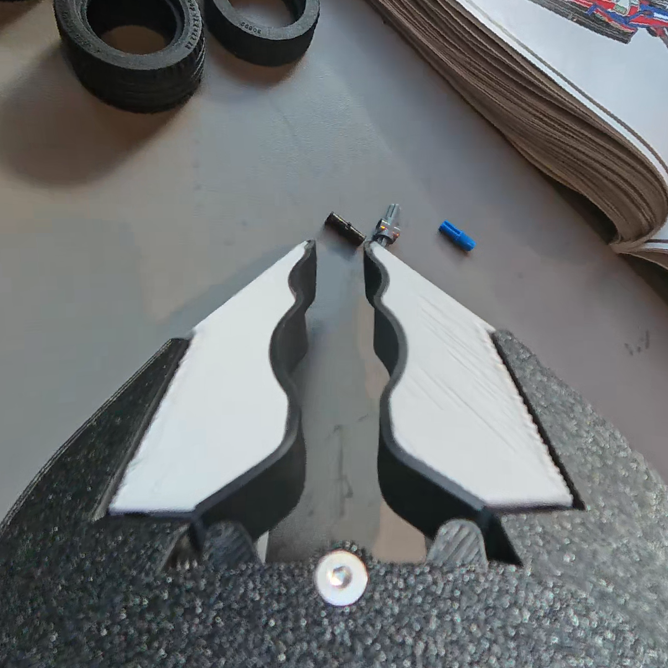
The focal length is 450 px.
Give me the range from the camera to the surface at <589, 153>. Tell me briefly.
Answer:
Close to 0.173m.
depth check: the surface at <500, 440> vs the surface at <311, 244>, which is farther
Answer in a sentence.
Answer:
The surface at <311, 244> is the farther one.
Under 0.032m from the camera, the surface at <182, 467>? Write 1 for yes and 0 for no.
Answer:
0
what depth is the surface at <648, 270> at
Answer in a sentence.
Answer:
The camera is 0.208m from the surface at <648, 270>.
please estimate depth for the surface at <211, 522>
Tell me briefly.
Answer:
Roughly 0.066m from the viewpoint.
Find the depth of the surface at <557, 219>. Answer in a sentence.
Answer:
It's about 0.197m away.
